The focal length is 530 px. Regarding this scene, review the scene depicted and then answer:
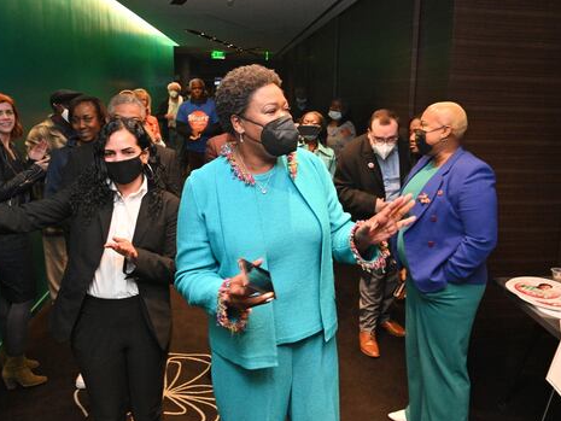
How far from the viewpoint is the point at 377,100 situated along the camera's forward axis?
5933 millimetres

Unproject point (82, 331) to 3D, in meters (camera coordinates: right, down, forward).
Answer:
(-0.78, 0.48, 2.12)

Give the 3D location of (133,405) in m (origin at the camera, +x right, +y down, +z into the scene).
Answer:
(-0.60, 0.80, 2.20)

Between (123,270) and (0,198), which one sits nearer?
(123,270)

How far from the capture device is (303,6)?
770cm

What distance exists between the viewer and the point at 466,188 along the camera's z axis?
2.41m

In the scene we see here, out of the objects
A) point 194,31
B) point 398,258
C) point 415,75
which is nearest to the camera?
point 398,258

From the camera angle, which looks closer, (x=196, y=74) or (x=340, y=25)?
(x=340, y=25)

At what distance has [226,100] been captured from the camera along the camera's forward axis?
1698mm

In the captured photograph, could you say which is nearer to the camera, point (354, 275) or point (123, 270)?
point (123, 270)

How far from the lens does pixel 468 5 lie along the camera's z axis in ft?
11.7

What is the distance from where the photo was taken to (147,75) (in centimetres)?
1184

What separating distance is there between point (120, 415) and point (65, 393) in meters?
1.33

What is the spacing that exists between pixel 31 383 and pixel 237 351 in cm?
238

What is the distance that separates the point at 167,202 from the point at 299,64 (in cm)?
1119

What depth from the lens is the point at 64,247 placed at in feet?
12.3

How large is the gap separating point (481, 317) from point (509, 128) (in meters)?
1.41

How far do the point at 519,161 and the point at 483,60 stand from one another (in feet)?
2.52

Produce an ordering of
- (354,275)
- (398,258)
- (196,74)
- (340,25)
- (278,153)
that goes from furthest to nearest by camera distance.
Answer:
(196,74) > (340,25) > (354,275) > (398,258) > (278,153)

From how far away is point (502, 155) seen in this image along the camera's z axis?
12.5 ft

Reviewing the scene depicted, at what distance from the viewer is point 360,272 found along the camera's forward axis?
5.34 meters

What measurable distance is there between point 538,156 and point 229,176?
3003 millimetres

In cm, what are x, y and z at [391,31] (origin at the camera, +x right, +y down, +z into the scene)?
(112, -180, 534)
